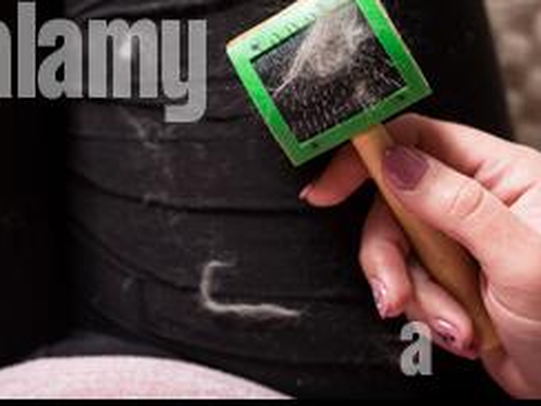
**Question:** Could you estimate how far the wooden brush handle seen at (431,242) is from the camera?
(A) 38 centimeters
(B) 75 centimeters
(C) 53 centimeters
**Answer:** C

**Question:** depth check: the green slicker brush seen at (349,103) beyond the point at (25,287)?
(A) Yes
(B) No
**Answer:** B

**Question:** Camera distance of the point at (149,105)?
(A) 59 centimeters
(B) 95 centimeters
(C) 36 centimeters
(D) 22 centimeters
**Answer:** A

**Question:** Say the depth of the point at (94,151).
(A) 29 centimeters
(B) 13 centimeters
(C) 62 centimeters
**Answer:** C

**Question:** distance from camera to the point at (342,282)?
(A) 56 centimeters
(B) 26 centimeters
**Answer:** A

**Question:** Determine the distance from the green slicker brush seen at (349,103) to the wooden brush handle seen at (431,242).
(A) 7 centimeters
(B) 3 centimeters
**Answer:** A

